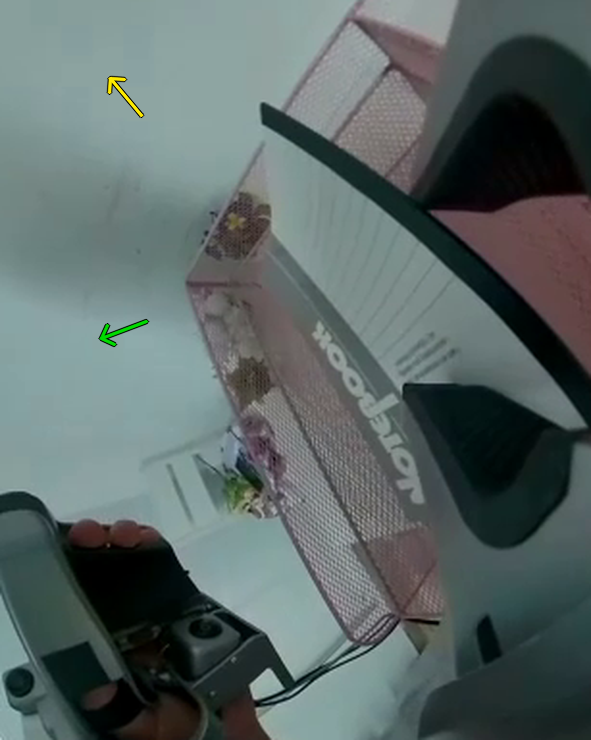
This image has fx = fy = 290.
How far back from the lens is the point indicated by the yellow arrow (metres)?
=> ~0.185m
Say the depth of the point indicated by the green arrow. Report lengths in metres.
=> ~0.553m
